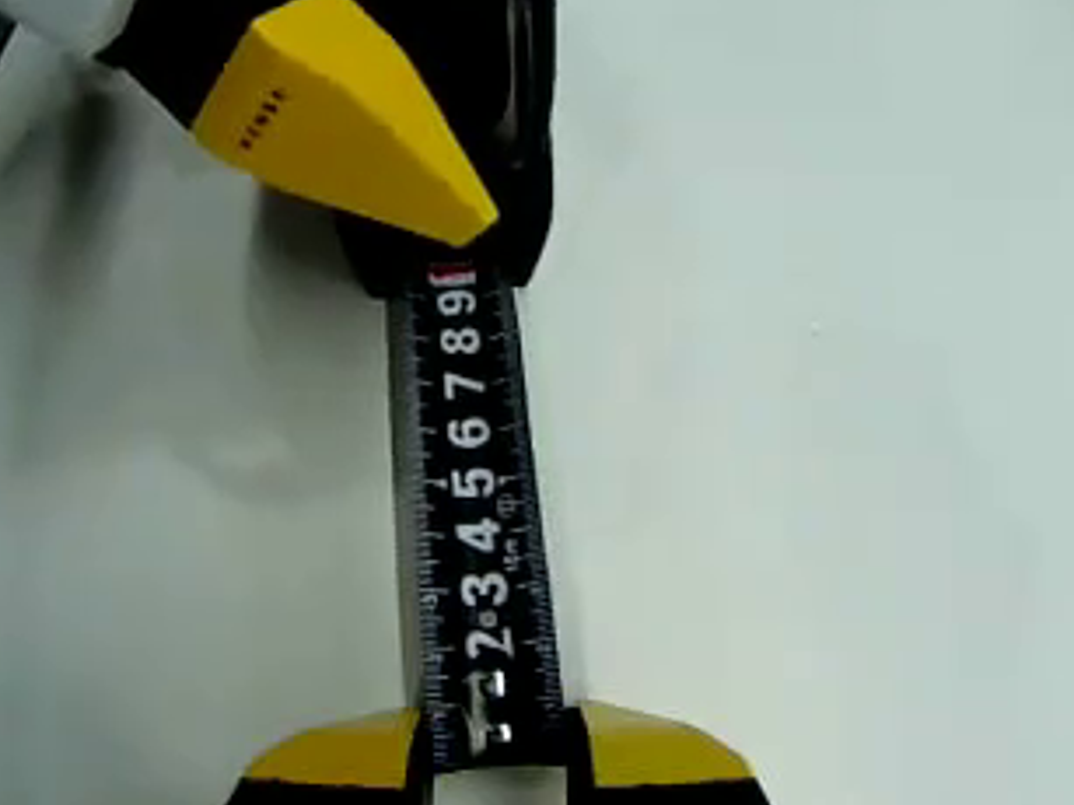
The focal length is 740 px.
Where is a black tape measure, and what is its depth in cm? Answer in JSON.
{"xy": [491, 673], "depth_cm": 11.6}
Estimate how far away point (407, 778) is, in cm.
8.3
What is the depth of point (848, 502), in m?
0.139
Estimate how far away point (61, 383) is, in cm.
15.6
